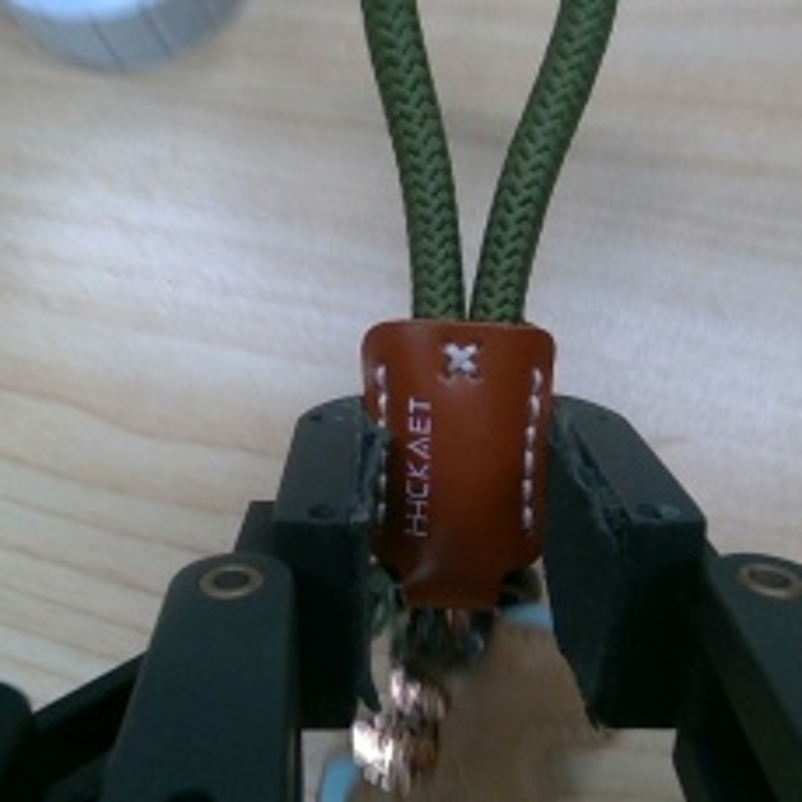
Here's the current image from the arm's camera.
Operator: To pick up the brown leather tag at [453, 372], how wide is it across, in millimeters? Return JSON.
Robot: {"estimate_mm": 17}
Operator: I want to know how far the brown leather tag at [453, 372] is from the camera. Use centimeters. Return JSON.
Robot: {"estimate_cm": 8.0}
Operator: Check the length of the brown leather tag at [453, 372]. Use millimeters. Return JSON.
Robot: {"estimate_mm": 31}
